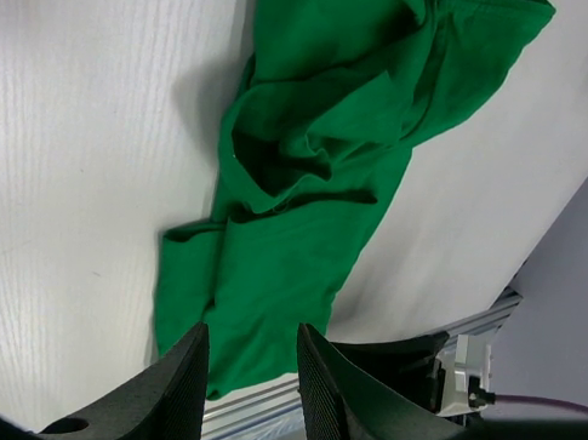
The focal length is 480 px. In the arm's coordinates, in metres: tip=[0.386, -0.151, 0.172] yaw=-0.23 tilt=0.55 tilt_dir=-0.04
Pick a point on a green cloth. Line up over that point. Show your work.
Green cloth: pixel (366, 66)
Where the gripper would land: (94, 119)
Offset right in the image ~ 0.151 m
Offset up in the image ~ 0.011 m
Image right, in the arm's axes = (cos(yaw), sin(yaw)) = (cos(-0.23), sin(-0.23)) = (0.974, -0.228)
Image up, in the arm's axes = (-sin(yaw), cos(yaw)) = (0.228, 0.974)
Move = offset right * image right + offset up * image up = 0.151 * (0.974, -0.228) + 0.011 * (0.228, 0.974) = (0.150, -0.024) m
Target = tip + move = (0.386, -0.151) + (0.150, -0.024) = (0.536, -0.175) m
Length of the move = sqrt(0.150**2 + (-0.024)**2) = 0.152 m
Already lined up (within 0.02 m)? 0.152 >= 0.02, so no
